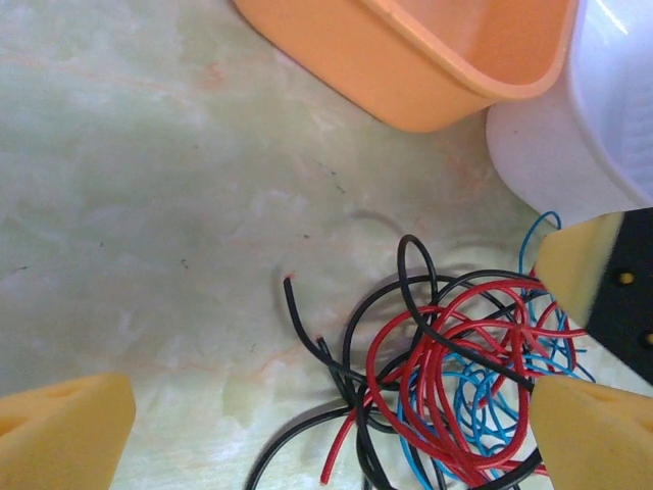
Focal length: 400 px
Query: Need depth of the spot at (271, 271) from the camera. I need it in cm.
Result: 16.8 centimetres
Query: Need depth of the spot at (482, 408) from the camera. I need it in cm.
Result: 20.1 centimetres
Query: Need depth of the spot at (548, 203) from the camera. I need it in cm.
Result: 23.2 centimetres
